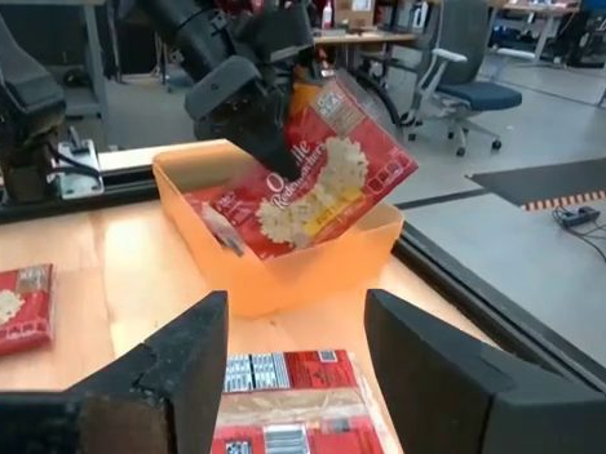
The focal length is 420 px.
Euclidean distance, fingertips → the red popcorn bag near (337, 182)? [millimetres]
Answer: About 252 mm.
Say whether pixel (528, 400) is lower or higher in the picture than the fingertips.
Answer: Lower.
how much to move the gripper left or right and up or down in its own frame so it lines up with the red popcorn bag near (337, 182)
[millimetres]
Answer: Right 57 mm and down 26 mm.
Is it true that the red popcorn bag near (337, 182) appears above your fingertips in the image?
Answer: Yes.
